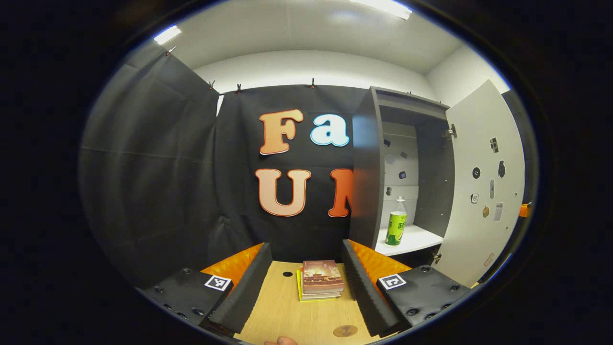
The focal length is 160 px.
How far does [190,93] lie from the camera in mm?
581

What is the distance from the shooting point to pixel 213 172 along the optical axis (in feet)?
2.80

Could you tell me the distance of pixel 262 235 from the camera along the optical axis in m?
0.90

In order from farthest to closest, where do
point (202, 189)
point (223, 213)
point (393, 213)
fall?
point (223, 213) → point (202, 189) → point (393, 213)

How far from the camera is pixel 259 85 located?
105.1 cm

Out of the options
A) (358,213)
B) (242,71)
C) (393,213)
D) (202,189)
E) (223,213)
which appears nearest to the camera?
(393,213)

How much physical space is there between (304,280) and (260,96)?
1.31 metres

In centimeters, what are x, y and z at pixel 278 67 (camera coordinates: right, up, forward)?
(-24.7, 111.3, 107.1)

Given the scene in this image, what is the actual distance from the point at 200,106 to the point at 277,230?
1023 mm

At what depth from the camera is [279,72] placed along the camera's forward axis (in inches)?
42.01

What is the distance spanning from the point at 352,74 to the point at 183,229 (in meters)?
1.78

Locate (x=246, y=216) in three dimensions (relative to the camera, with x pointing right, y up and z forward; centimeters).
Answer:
(-39.1, -31.7, 93.1)

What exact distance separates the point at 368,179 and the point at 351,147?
0.43 m

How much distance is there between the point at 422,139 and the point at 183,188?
1.26 m

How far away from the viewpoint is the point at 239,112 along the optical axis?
38.07 inches

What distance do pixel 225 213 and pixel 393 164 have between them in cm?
102.8

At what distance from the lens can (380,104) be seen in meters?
0.44

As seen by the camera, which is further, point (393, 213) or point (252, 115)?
point (252, 115)

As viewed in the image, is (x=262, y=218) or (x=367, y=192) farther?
(x=262, y=218)

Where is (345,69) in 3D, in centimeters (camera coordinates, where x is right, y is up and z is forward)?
(37.9, 112.3, 108.3)

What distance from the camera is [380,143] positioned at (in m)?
0.41

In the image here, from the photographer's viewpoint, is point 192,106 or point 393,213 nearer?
point 393,213

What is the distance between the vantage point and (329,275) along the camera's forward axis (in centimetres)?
54.3
